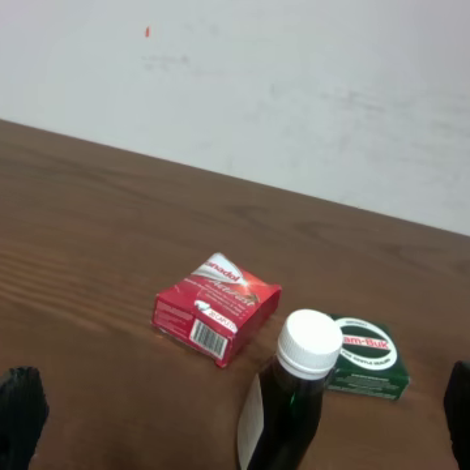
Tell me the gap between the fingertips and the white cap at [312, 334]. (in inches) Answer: 4.6 in.
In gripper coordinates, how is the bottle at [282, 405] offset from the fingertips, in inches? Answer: 1.0 in to the right, 3.9 in down, 3.3 in forward.
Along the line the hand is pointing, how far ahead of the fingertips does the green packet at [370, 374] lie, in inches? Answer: 6.6 in.
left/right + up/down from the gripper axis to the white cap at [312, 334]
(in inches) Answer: 1.5 in to the right, 2.4 in down.
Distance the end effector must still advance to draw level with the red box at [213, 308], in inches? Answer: 7.5 in.
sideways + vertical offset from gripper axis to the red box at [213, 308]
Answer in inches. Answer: 0.7 in to the left, 4.6 in down.
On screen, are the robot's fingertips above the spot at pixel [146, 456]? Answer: Yes.
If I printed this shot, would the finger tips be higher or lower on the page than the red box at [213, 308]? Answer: Lower.
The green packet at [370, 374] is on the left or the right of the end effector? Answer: Right.
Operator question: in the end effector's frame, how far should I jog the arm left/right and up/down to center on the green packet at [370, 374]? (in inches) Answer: 3.9 in to the right, 6.2 in down.
